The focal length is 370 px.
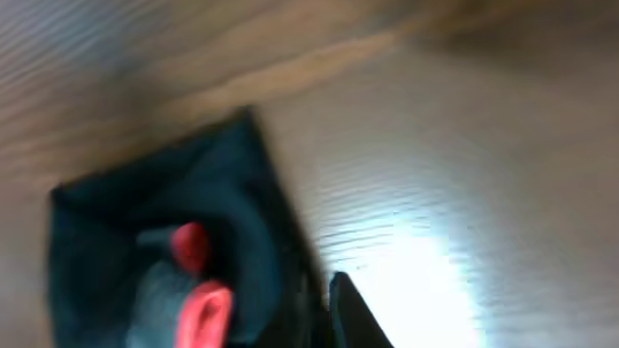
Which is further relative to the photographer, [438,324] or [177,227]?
[177,227]

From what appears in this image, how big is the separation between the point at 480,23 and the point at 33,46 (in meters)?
0.295

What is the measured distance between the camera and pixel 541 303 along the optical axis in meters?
0.181

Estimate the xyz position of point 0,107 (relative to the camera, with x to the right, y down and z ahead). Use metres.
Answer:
(-0.244, -0.052, 0.296)

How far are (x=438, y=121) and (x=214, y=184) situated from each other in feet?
0.443

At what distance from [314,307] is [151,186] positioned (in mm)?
133

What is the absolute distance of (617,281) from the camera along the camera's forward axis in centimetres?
16.7

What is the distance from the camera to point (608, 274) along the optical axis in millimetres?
167

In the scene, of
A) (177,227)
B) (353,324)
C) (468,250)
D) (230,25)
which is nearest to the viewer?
(353,324)

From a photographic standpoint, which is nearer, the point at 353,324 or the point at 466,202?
the point at 353,324

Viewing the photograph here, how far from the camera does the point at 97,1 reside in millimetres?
238

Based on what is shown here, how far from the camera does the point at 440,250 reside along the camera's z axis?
0.193 metres

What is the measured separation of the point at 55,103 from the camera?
272 mm

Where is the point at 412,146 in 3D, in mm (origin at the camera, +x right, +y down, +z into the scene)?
(52, -14, 187)

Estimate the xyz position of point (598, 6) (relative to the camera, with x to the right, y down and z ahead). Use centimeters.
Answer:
(11.8, -6.8, 14.7)

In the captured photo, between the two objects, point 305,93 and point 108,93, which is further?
point 108,93

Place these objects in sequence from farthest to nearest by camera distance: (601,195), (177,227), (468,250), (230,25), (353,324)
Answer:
1. (177,227)
2. (230,25)
3. (468,250)
4. (601,195)
5. (353,324)

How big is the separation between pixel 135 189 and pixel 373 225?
164mm

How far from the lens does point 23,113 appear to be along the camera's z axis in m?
0.287

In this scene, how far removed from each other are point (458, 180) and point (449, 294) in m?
0.062

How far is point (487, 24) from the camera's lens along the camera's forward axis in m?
0.163

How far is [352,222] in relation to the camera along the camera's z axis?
208 mm

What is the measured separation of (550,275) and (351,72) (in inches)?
5.46
